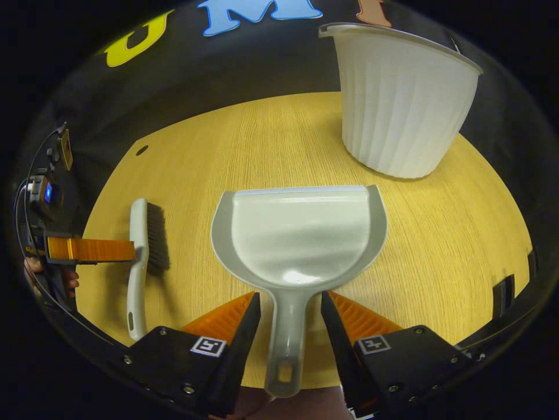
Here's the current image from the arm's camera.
1. From this vantage point, how far off is the spot at pixel [329, 305]?
(a) 11.7 cm
(b) 3.9 cm
(c) 6.8 cm
a
2. From this vantage point, how far off is the shallow white plastic dustpan located at [296, 233]?
(a) 20.8 cm
(b) 11.5 cm
a
3. From this vantage point, how far off is the ribbed white plastic garbage bin located at [402, 105]?
(a) 20.7 cm
(b) 12.8 cm
(c) 33.4 cm
b
4. From this vantage point, how far off is the broom located at [139, 257]?
(a) 26.3 cm
(b) 16.8 cm
(c) 41.2 cm
b
5. From this vantage point, how far off is the spot at pixel [268, 327]?
(a) 8.8 cm
(b) 15.3 cm
(c) 26.6 cm
b
6. From this vantage point, how far off is the spot at pixel [310, 184]?
(a) 8.8 cm
(b) 15.0 cm
(c) 25.5 cm
c
7. As seen in the photo, which lies farther from the camera: the spot at pixel [359, 128] or the spot at pixel [250, 180]?
(a) the spot at pixel [359, 128]
(b) the spot at pixel [250, 180]
b
8. How distant is the shallow white plastic dustpan located at [296, 233] from the spot at pixel [250, 180]?
(a) 12.6 cm
(b) 25.1 cm
a
